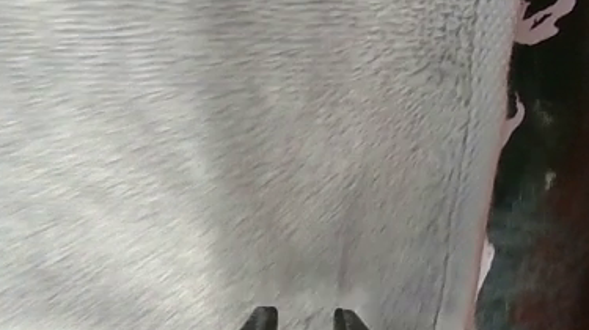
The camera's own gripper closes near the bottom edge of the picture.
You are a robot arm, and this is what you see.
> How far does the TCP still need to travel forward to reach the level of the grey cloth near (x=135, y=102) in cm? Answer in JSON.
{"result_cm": 4.0}
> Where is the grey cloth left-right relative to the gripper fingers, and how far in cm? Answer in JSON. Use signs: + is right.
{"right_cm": -4.0}
